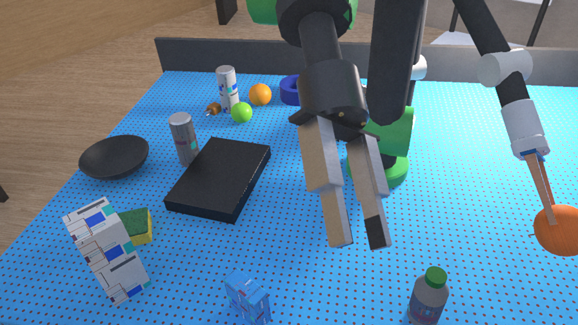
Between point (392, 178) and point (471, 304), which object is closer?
point (471, 304)

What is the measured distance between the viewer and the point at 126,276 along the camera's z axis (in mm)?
654

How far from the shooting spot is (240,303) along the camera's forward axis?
61.3cm

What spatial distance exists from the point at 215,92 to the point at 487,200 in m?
0.837

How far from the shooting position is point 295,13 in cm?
41.6

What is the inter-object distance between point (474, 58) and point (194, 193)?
91.8 centimetres

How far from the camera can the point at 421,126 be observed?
41.23 inches

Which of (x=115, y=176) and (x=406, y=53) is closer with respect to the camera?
(x=406, y=53)

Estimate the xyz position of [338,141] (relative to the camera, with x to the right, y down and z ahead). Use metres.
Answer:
(0.129, -0.055, 1.007)

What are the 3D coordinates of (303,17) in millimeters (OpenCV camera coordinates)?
(16, -158, 419)

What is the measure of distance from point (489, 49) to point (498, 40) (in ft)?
0.061

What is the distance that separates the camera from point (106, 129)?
2.296m

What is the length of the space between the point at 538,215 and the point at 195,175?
66.6 cm

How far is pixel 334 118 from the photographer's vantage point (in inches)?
14.22

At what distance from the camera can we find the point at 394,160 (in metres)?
0.863

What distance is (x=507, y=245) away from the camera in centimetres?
73.5
